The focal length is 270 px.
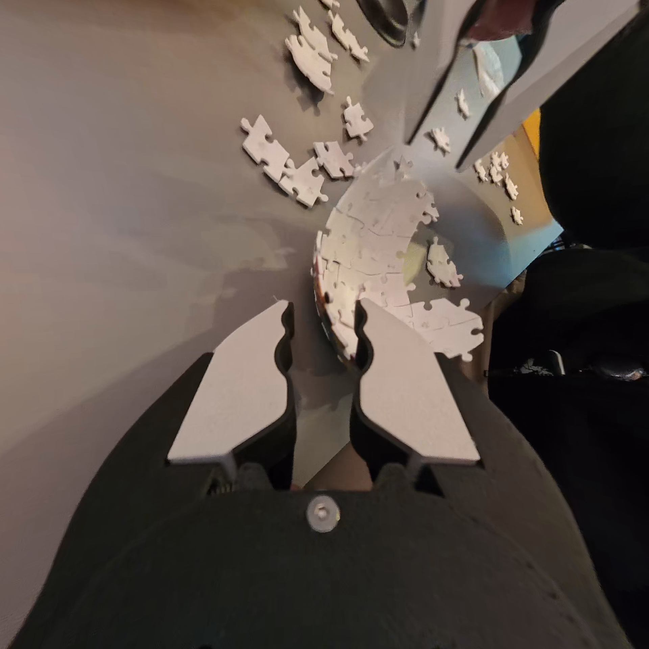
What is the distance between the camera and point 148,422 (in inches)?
2.73

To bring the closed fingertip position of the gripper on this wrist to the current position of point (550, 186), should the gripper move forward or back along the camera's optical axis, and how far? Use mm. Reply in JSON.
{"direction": "forward", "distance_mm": 150}

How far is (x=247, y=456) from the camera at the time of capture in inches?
2.54

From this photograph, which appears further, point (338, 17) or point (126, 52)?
point (338, 17)

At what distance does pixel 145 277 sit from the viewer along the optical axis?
11.7 cm

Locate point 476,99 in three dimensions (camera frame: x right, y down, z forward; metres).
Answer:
(0.246, -0.365, 0.442)

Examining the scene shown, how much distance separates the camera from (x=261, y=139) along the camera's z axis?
0.16m

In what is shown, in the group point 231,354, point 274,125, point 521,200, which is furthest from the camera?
point 521,200

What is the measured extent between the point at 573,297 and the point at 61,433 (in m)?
0.36

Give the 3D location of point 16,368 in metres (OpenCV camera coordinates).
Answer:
(-0.102, 0.015, 0.090)

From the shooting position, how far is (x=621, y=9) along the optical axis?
3.54 inches

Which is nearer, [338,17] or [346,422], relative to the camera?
[346,422]

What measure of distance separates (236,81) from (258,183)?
0.215 ft

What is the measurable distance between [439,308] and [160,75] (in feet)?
0.66

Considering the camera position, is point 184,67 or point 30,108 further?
point 184,67

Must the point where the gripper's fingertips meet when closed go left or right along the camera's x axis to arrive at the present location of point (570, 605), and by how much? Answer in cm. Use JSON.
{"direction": "right", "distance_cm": 3.7}

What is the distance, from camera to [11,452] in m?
0.09

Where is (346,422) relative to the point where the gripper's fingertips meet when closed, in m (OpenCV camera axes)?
(0.013, 0.070, 0.023)

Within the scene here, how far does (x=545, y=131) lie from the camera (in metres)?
0.26

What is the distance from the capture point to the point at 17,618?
81 mm

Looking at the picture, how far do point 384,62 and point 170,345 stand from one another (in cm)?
34.6

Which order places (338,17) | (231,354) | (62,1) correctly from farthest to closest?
(338,17) > (62,1) > (231,354)

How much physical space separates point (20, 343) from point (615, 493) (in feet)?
1.20

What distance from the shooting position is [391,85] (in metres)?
0.28

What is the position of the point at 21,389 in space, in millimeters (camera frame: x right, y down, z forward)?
(-100, 21, 90)

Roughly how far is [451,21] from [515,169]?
53.2 centimetres

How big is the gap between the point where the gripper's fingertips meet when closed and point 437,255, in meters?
0.17
